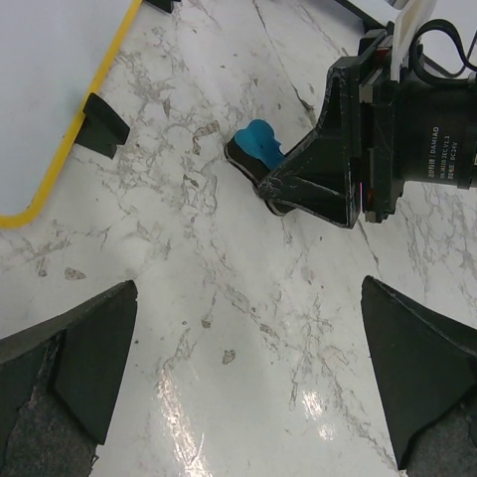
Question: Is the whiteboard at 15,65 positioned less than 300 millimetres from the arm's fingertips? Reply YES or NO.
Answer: YES

